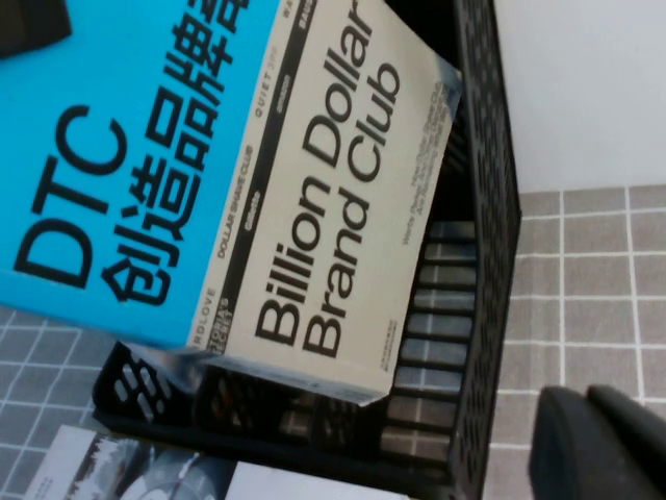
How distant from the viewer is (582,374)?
17.07 inches

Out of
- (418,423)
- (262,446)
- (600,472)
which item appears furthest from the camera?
(418,423)

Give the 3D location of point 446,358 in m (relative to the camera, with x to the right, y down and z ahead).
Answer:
(0.086, 0.071, 0.470)

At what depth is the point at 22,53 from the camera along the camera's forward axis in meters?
0.167

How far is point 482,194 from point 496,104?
71mm

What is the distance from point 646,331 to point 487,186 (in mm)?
164

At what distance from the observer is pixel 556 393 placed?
0.111 m

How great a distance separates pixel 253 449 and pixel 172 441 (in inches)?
2.19

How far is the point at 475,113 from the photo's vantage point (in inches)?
13.19

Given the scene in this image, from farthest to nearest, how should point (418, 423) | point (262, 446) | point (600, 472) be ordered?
1. point (418, 423)
2. point (262, 446)
3. point (600, 472)

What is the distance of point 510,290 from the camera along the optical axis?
0.485m

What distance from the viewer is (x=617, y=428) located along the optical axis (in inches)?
3.82

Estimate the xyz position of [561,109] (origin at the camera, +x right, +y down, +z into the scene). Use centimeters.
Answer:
(16.7, -11.2, 46.2)

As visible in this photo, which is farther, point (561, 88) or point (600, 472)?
point (561, 88)

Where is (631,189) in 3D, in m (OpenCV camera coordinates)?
(0.241, -0.060, 0.511)

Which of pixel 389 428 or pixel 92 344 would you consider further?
pixel 92 344

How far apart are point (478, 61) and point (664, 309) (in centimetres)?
23.3

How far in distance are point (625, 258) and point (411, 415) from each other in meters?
0.199

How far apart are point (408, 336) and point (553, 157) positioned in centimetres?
18.3

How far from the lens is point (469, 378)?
1.192 feet

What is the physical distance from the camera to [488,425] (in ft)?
1.371

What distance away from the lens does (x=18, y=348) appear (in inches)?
23.13

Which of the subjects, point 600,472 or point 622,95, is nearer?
point 600,472
